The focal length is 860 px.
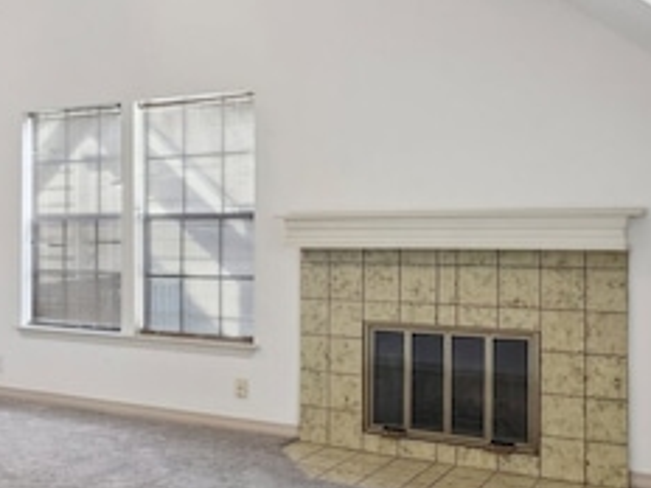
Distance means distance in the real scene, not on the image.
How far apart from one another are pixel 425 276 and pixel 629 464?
128cm

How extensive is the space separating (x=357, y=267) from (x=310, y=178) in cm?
58

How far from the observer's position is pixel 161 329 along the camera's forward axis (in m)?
5.38

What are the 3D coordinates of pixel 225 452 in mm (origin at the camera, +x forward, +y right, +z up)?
(4497, -540, -1100)

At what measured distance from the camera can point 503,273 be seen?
14.3ft

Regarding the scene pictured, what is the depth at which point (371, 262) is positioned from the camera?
465cm

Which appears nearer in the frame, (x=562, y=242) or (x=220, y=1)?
(x=562, y=242)

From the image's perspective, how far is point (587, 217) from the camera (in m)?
4.12

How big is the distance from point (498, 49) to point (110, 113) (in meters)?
2.56

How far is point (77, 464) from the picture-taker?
4215mm

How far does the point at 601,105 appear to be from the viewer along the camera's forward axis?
13.7ft

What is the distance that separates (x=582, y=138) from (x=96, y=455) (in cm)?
289

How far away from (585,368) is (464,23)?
1.79 metres

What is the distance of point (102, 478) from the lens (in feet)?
13.1

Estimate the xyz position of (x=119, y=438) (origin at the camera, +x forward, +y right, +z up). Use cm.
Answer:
(472, -117, -109)

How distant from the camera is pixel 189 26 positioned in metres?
5.13

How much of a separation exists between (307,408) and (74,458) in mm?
1291

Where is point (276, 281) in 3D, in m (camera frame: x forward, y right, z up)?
(4.94, -0.30, -0.22)

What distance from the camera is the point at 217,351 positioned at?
5075mm
